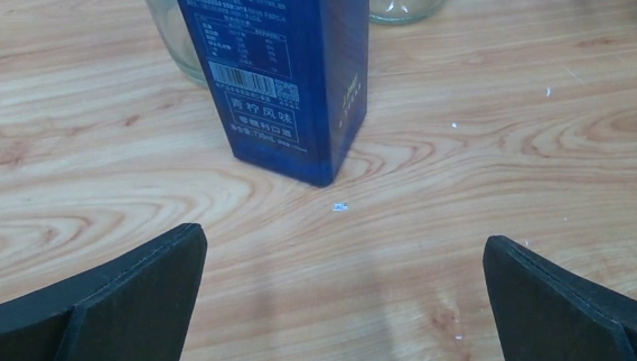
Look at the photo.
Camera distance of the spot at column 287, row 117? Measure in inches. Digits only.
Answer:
8.4
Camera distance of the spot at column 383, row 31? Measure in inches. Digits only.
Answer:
12.5
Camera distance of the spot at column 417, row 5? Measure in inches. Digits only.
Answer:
12.3
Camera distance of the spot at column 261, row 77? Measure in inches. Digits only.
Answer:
7.8
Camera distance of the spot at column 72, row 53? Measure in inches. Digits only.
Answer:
12.7
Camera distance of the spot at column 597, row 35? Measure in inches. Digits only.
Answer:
12.0
